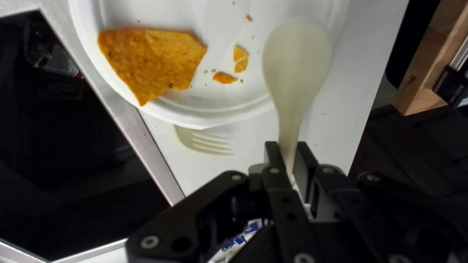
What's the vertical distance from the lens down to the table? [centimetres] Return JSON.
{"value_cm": 15.2}
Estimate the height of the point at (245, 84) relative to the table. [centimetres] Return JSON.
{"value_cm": 0.0}
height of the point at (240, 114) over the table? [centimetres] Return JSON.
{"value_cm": 1.5}
